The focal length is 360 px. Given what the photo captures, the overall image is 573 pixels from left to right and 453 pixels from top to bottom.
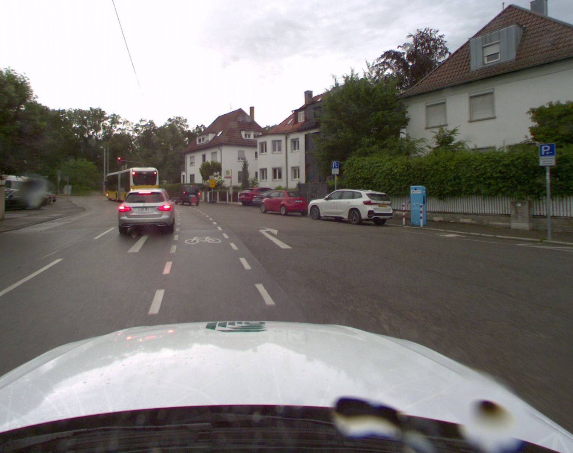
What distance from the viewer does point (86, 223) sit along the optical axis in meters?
14.0

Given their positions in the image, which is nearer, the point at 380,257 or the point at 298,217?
the point at 380,257

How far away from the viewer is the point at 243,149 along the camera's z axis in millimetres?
50283

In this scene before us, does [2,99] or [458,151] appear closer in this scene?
[2,99]

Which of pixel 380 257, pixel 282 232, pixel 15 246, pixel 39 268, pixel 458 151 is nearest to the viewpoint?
pixel 39 268

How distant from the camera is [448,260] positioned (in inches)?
308

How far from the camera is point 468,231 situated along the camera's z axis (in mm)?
15447

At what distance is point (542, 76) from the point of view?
1953cm

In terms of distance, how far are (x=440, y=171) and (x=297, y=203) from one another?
752 centimetres

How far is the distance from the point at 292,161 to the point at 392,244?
103 feet

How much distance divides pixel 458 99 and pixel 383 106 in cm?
412

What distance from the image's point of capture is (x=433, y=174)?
61.4 feet

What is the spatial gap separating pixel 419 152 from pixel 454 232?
24.0ft

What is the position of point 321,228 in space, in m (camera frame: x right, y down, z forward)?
(1.09, 0.01, 12.99)

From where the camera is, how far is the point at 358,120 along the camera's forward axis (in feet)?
90.3

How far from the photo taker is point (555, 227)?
1552 centimetres

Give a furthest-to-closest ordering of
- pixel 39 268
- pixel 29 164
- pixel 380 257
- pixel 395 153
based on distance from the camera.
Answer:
1. pixel 395 153
2. pixel 29 164
3. pixel 380 257
4. pixel 39 268

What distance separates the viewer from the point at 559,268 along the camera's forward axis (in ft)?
25.1

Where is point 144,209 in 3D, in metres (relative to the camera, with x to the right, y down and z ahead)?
(-4.31, -0.50, 10.42)

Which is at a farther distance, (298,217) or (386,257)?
(298,217)

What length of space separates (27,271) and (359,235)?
858 cm

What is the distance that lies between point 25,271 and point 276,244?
5329 mm

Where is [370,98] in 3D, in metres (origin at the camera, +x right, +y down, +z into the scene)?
(5.21, -8.11, 23.62)
